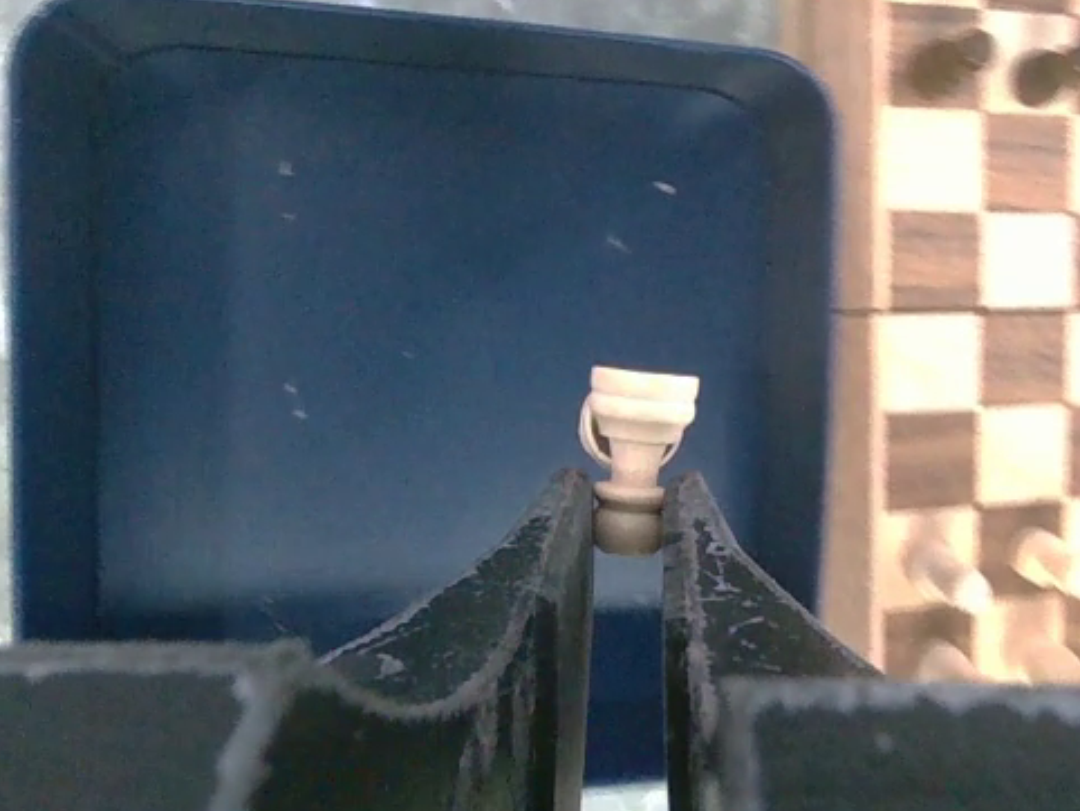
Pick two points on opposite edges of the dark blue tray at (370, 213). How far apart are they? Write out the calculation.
True size ≈ 19.0 cm
Edge pixels: (15, 313), (830, 332)
Apparent size = √((830 − 15)² + (332 − 313)²) = 815 px
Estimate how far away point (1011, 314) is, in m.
0.290
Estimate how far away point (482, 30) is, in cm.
21.8
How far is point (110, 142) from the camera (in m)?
0.248
